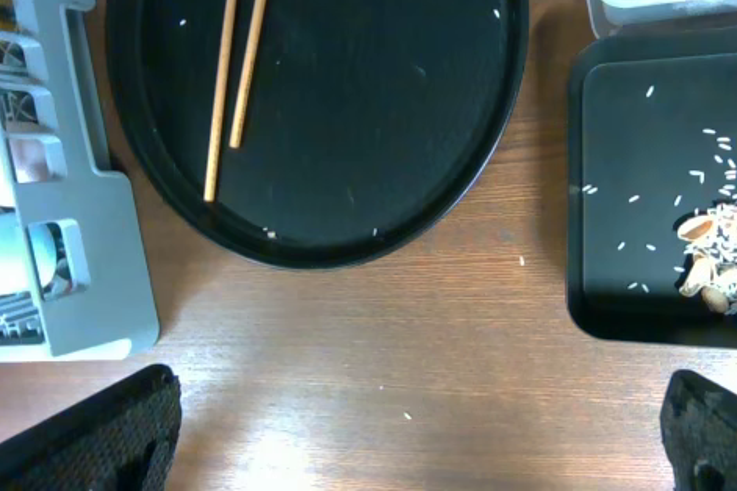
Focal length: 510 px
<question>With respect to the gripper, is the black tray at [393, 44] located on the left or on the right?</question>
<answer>left</answer>
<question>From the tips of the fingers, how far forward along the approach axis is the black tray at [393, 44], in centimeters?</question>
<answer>about 32.7 centimeters</answer>
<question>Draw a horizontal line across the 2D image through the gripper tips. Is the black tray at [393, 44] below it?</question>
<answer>no</answer>
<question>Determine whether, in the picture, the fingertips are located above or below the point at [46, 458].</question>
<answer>above</answer>
